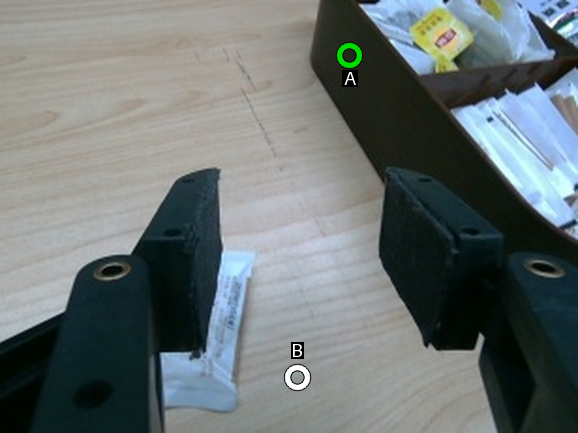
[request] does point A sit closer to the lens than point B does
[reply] no
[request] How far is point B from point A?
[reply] About 17.4 cm, straight-line.
